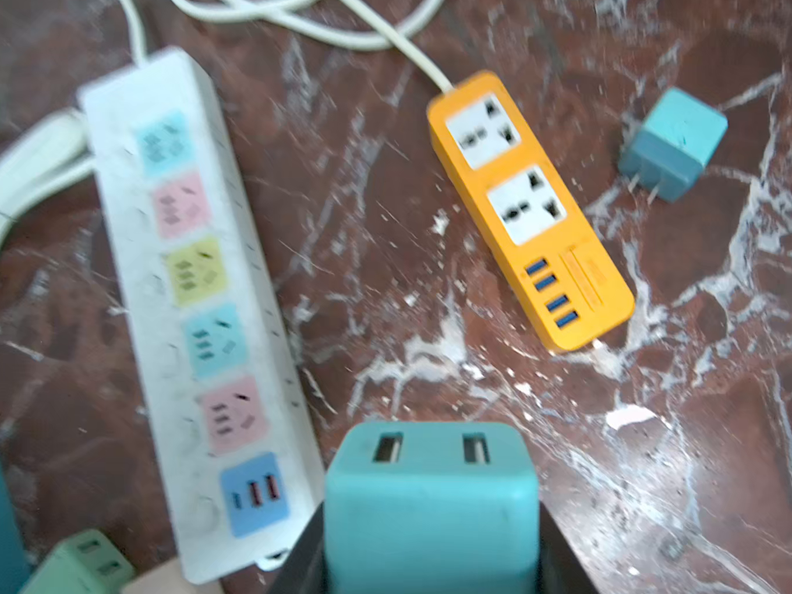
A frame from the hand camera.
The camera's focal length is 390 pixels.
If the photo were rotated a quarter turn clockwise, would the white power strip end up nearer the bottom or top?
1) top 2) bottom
1
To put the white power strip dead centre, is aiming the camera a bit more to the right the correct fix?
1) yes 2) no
2
